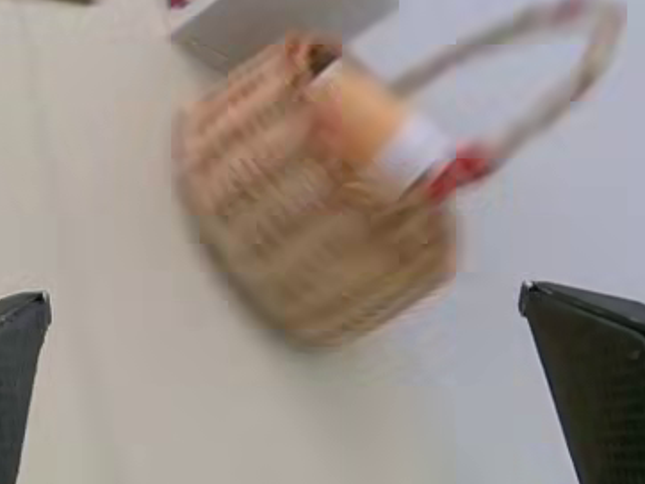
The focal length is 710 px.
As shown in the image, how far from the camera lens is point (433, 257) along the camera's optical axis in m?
0.38

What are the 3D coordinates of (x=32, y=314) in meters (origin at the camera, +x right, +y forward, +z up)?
(-0.041, 0.094, -0.010)

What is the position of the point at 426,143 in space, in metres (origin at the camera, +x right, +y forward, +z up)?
(0.062, 0.442, 0.060)

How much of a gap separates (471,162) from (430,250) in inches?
2.04

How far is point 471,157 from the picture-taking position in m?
0.35

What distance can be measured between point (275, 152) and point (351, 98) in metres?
0.09

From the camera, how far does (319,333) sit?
392 millimetres

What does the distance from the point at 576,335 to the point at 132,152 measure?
31.9 centimetres

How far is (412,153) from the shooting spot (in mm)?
435

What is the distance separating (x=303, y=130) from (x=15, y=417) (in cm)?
28.8

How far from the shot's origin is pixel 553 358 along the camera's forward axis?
10.2cm

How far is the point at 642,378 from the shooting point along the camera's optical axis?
3.13 inches

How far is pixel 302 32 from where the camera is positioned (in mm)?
497

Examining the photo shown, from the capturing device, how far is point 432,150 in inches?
17.37

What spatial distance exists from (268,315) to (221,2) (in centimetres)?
21.0

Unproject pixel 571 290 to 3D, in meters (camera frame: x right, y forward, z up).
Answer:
(0.034, 0.102, -0.007)

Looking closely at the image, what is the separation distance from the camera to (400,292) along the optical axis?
38.4 centimetres
